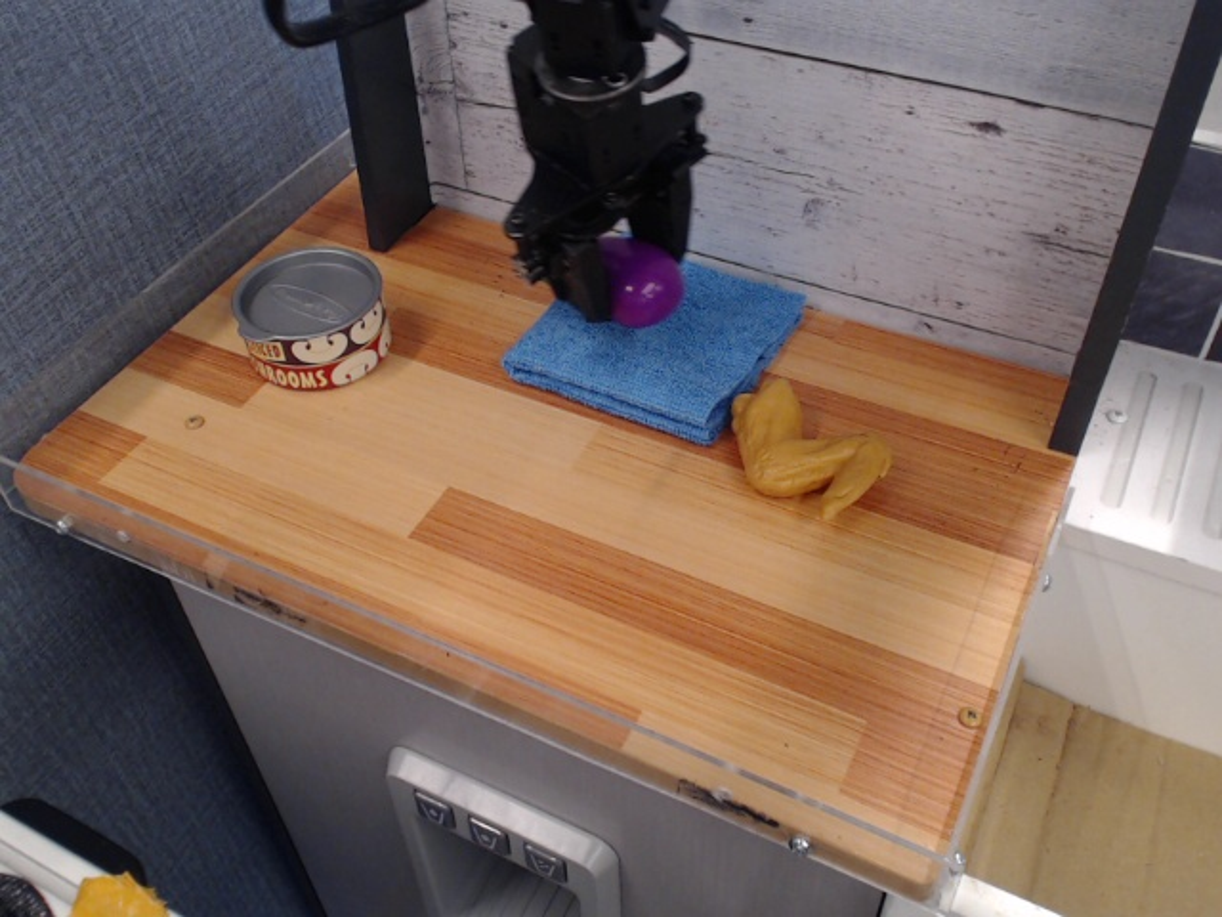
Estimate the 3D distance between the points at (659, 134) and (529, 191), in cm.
5.8
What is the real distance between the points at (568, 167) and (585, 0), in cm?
7.7
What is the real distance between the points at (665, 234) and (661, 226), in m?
0.004
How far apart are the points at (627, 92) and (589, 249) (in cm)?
6.7
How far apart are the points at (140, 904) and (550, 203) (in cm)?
28.4
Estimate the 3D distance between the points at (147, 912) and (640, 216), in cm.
34.5
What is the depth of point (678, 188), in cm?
47.8
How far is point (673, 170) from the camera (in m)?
0.474
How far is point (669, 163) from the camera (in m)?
0.474
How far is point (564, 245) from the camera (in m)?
0.452
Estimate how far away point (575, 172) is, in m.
0.452
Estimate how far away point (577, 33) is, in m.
0.400
